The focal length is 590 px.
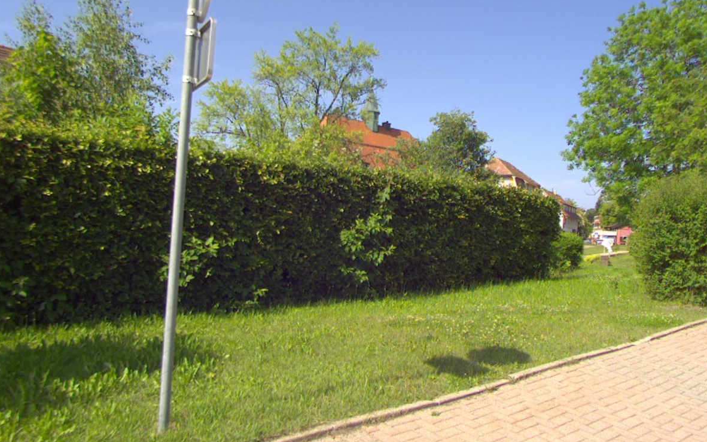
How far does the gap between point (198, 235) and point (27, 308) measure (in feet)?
6.97

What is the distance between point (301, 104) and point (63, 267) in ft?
128

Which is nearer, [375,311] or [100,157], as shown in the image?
[100,157]

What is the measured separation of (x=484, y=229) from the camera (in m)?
12.6

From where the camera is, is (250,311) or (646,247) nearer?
(250,311)

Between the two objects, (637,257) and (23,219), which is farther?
(637,257)

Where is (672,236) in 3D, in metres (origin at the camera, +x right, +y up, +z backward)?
(5.29, -0.25, -9.95)

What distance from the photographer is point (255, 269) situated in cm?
840

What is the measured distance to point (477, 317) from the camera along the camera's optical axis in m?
7.45

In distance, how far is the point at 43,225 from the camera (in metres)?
6.47

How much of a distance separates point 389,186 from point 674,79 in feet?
31.1

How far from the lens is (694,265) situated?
9940mm

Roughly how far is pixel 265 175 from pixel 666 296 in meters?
7.14

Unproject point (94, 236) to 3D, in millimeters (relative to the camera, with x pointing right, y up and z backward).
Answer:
(-2992, -172, -6795)

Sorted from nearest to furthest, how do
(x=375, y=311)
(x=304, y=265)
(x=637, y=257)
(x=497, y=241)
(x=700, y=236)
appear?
(x=375, y=311), (x=304, y=265), (x=700, y=236), (x=637, y=257), (x=497, y=241)

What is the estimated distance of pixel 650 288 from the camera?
34.9ft

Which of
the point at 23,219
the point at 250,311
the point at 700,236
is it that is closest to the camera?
the point at 23,219

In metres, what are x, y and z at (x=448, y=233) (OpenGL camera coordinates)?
(1.84, -0.23, -11.51)

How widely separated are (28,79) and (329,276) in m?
5.42

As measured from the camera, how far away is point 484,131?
94.1 ft

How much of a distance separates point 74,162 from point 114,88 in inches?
157

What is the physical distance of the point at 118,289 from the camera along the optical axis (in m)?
7.22

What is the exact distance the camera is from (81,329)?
7.02 metres
